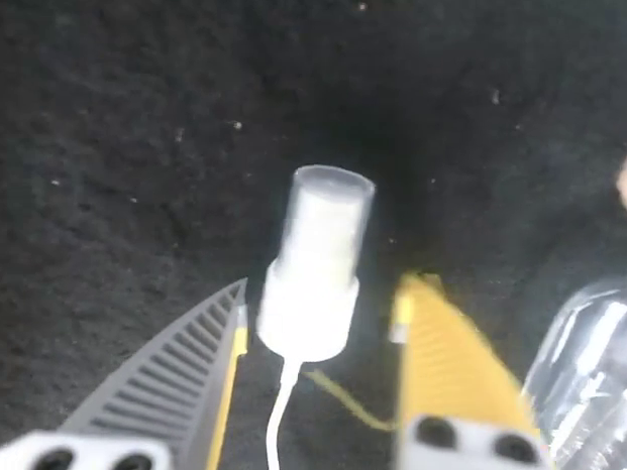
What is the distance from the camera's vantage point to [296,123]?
4.24 inches

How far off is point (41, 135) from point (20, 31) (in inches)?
0.89

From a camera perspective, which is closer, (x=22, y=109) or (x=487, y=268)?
(x=22, y=109)

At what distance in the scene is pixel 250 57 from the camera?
0.100 metres

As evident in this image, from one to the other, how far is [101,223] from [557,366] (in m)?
0.138

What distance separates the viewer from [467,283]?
0.133 m

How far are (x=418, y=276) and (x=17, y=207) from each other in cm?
10.6

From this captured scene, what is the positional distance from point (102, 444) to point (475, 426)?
2.41 inches

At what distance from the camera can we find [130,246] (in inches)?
4.79

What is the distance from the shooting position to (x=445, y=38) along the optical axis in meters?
0.101

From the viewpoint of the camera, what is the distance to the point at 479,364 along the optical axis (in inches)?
3.78

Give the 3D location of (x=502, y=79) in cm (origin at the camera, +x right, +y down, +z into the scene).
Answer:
(4.3, -3.6, 10.6)

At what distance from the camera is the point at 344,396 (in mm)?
153

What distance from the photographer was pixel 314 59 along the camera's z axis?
101 millimetres

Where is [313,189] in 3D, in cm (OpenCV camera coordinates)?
(0.0, -1.0, 9.8)
